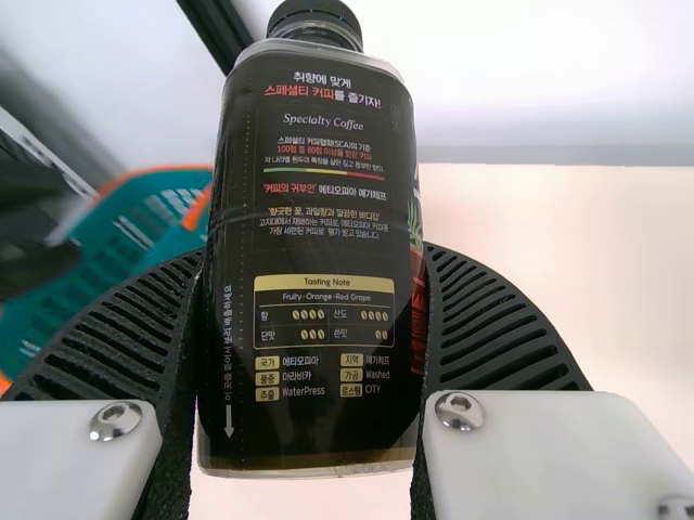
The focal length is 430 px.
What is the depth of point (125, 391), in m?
0.07
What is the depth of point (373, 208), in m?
0.10
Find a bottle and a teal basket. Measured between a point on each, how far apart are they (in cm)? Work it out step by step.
Bottle: at (311, 356), depth ≈ 8.8 cm
Teal basket: at (133, 230), depth ≈ 73.8 cm
Offset across the image ≈ 37.2 cm
Depth offset = 73.8 − 8.8 = 65.0 cm
Straight-line distance = √(offset across the image² + depth offset²) = √(37.2² + 65.0²) = 74.9 cm
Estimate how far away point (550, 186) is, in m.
0.42
